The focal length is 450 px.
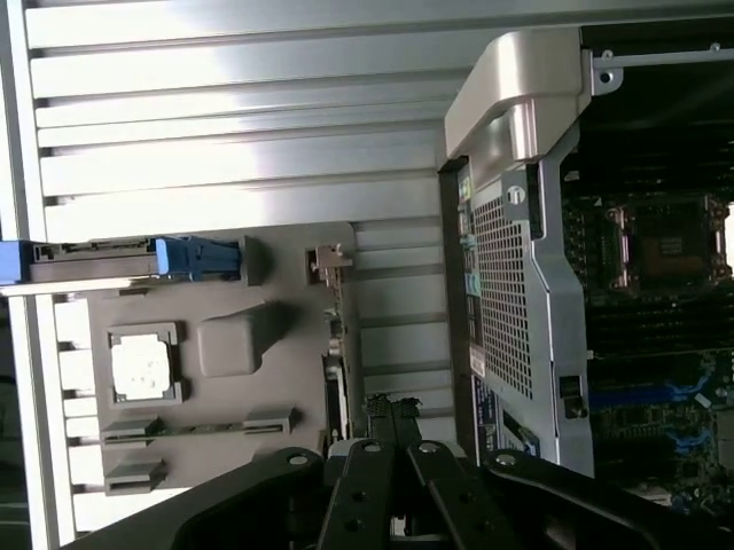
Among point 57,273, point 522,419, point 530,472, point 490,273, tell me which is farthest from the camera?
point 490,273

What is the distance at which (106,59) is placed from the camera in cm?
36.3

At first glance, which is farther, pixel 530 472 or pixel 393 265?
pixel 393 265

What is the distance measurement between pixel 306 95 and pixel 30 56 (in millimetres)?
229

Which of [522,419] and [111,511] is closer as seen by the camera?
[522,419]

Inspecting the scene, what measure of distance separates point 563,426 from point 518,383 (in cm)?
4.7

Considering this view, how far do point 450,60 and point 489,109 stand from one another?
0.172m

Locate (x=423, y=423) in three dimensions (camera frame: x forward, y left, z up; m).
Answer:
(0.373, -0.048, -0.118)

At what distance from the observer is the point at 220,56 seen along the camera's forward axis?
0.363m

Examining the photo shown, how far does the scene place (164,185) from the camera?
367 millimetres

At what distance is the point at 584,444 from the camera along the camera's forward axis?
0.206 meters

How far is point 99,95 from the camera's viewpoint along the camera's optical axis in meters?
0.365

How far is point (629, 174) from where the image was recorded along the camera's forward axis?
0.352 meters

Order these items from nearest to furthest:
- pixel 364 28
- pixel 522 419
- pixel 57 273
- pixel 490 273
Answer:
pixel 57 273 < pixel 522 419 < pixel 490 273 < pixel 364 28

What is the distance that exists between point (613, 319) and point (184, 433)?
345 mm

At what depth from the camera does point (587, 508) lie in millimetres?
84

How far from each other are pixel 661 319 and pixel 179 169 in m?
0.405

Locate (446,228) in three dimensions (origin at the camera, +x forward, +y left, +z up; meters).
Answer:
(0.352, -0.063, 0.041)

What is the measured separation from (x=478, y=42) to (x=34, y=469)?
0.505 metres

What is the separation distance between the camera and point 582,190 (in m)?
0.351

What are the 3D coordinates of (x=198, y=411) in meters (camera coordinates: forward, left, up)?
(0.364, 0.135, -0.106)

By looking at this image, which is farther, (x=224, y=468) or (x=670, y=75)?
(x=224, y=468)

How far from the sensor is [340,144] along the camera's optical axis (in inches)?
14.42
